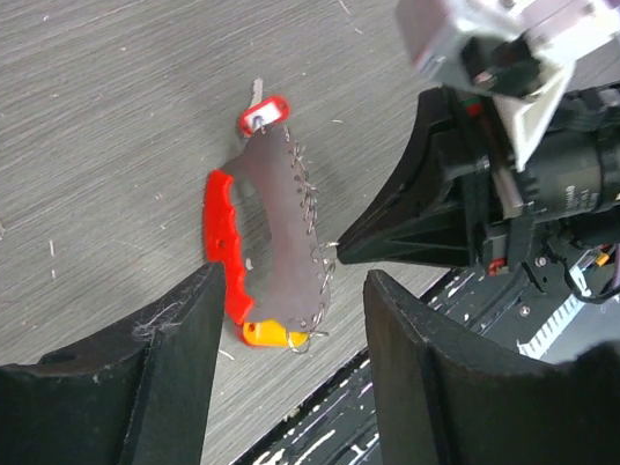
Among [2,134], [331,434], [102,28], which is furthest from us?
[331,434]

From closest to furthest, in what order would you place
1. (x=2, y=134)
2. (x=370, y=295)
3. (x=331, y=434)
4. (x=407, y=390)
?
(x=407, y=390) < (x=370, y=295) < (x=2, y=134) < (x=331, y=434)

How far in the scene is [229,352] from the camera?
34.1 centimetres

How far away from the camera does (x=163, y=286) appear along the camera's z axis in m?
0.326

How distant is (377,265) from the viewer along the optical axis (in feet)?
1.327

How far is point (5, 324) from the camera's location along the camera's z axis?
11.11 inches

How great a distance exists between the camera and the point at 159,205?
0.330 meters

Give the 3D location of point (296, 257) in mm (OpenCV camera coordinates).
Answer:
(-9, 16, 294)

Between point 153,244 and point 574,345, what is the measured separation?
1.473ft

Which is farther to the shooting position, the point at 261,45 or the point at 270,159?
the point at 261,45

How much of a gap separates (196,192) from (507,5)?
0.253 metres

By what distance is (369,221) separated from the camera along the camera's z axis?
258 mm

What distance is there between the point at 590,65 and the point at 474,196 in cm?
50.4

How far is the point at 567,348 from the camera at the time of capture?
49.0 cm

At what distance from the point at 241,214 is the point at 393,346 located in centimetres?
26.8

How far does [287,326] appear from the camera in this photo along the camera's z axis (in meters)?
0.300

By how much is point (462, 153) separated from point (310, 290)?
138 mm

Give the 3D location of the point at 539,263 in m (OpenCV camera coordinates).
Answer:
(0.238, 0.032, 0.473)

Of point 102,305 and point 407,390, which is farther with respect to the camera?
point 102,305

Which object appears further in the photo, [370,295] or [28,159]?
[28,159]

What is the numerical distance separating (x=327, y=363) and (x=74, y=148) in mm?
252

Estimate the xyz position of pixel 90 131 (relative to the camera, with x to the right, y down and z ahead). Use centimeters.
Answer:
(-15.6, -7.2, 31.5)

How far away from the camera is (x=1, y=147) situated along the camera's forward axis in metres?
0.291
